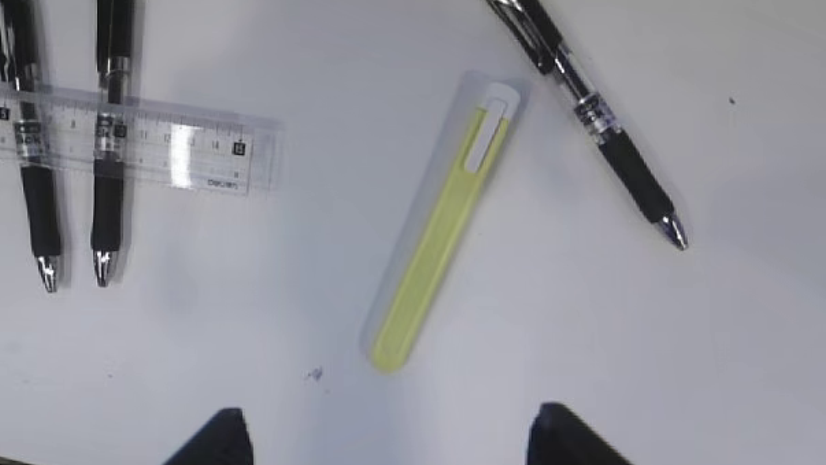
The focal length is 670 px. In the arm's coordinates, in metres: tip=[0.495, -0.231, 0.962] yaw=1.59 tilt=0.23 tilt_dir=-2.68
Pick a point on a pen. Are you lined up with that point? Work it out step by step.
Pen: at (529, 22)
Where the gripper would land: (415, 259)
Gap right in the image: about 0.044 m
Gap up in the image: about 0.093 m
Image right, in the arm's axes = (cos(yaw), sin(yaw)) = (cos(1.59), sin(1.59)) = (-0.019, 1.000)
Image up, in the arm's axes = (-sin(yaw), cos(yaw)) = (-1.000, -0.019)
Move = gap right * image right + gap up * image up = 0.044 * (-0.019, 1.000) + 0.093 * (-1.000, -0.019) = (-0.094, 0.042) m
Target = tip + move = (0.495, -0.231) + (-0.094, 0.042) = (0.401, -0.189) m
Length of the move = sqrt((-0.094)^2 + 0.042^2) = 0.103 m
Lined up (within 0.02 m)? 0.103 >= 0.02, so no
